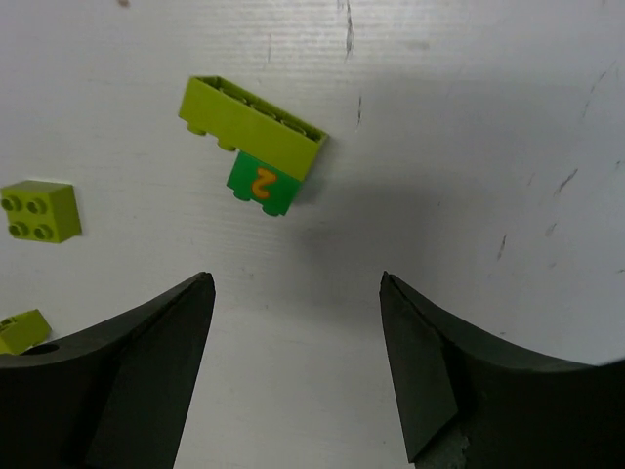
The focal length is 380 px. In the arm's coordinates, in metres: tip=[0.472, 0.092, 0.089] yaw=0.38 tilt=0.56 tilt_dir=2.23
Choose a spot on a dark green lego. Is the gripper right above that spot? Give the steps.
Dark green lego: pixel (257, 181)
Going straight down, the gripper lands at: (323, 226)
Gap right in the image ≈ -0.027 m
Gap up in the image ≈ 0.031 m
Image right, in the arm's axes = (cos(yaw), sin(yaw)) = (cos(0.38), sin(0.38)) = (0.929, 0.371)
Image up, in the arm's axes = (-sin(yaw), cos(yaw)) = (-0.371, 0.929)
Move = gap right × image right + gap up × image up = -0.027 × (0.929, 0.371) + 0.031 × (-0.371, 0.929) = (-0.037, 0.019) m
Goal = tip + move = (0.472, 0.092) + (-0.037, 0.019) = (0.435, 0.111) m
Length of the move = √((-0.037)² + 0.019²) = 0.042 m
Lined up (within 0.02 m)? 0.042 ≥ 0.02, so no
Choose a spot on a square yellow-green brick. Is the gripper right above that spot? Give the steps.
Square yellow-green brick: pixel (42, 210)
Going straight down, the gripper lands at: (323, 226)
Gap right in the image ≈ -0.159 m
Gap up in the image ≈ 0.007 m
Image right, in the arm's axes = (cos(yaw), sin(yaw)) = (cos(0.38), sin(0.38)) = (0.929, 0.371)
Image up, in the arm's axes = (-sin(yaw), cos(yaw)) = (-0.371, 0.929)
Move = gap right × image right + gap up × image up = -0.159 × (0.929, 0.371) + 0.007 × (-0.371, 0.929) = (-0.150, -0.052) m
Goal = tip + move = (0.472, 0.092) + (-0.150, -0.052) = (0.322, 0.040) m
Length of the move = √((-0.150)² + (-0.052)²) = 0.159 m
Lined up (within 0.02 m)? 0.159 ≥ 0.02, so no
